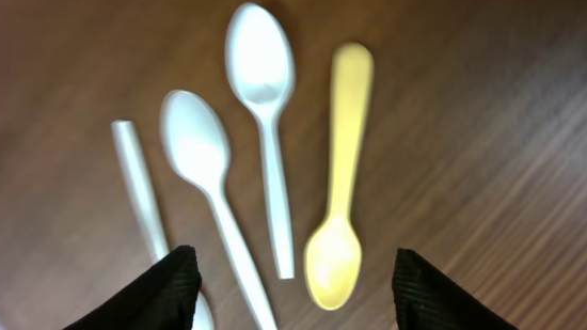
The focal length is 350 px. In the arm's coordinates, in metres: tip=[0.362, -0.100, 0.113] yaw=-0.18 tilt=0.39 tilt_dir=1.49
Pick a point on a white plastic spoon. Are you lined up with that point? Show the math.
White plastic spoon: at (260, 74)
Going straight down, the gripper lands at: (303, 183)
Offset right in the image ~ -0.026 m
Offset up in the image ~ 0.068 m
Image right, in the arm's axes = (cos(yaw), sin(yaw)) = (cos(-0.18), sin(-0.18)) = (0.984, -0.179)
Image up, in the arm's axes = (-sin(yaw), cos(yaw)) = (0.179, 0.984)
Move = offset right * image right + offset up * image up = -0.026 * (0.984, -0.179) + 0.068 * (0.179, 0.984) = (-0.013, 0.072) m
Target = tip + move = (0.362, -0.100) + (-0.013, 0.072) = (0.349, -0.028) m
Distance to move = sqrt((-0.013)**2 + 0.072**2) = 0.073 m
Lined up (within 0.02 m)? 0.073 >= 0.02, so no
